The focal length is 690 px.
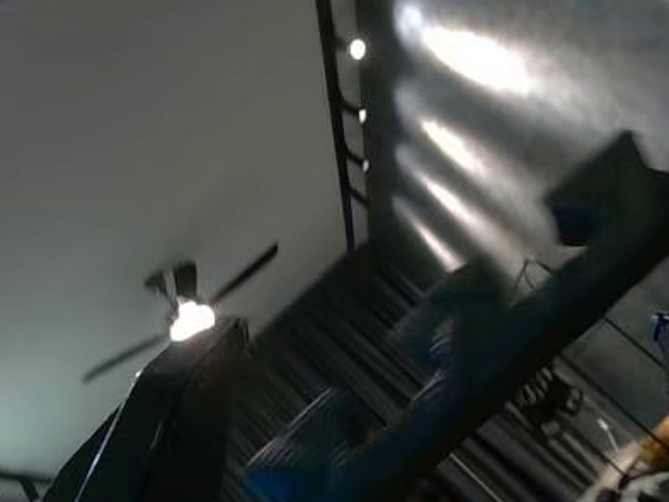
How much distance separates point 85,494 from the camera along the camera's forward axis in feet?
0.234

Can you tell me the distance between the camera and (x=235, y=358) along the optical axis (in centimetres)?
10.3

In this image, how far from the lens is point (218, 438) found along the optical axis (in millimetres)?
94

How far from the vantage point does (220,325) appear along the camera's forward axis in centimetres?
10.1
